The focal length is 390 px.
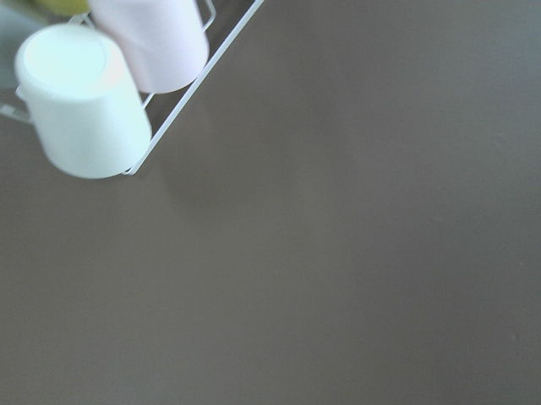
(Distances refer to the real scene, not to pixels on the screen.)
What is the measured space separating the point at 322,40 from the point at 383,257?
22.3 cm

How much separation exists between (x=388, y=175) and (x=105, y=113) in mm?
260

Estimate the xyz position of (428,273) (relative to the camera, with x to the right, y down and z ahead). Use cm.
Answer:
(15.5, 6.8, 38.6)

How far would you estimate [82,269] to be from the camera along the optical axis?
383 millimetres

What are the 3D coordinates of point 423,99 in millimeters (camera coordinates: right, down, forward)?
(150, -104, 388)

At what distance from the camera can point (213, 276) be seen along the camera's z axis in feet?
1.261

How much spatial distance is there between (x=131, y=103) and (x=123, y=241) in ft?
0.507

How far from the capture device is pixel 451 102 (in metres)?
0.388

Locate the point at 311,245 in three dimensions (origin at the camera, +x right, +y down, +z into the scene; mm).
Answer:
(40, 40, 386)

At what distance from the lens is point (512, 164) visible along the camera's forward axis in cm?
38.7

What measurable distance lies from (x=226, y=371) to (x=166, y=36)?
0.993ft

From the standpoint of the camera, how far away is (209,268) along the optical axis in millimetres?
384

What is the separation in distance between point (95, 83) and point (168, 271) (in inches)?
7.67

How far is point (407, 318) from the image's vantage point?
38.6 centimetres

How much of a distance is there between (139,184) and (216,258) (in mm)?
105

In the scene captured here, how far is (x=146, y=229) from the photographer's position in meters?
0.384

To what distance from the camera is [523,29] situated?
0.391m

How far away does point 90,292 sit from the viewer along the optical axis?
0.383 meters
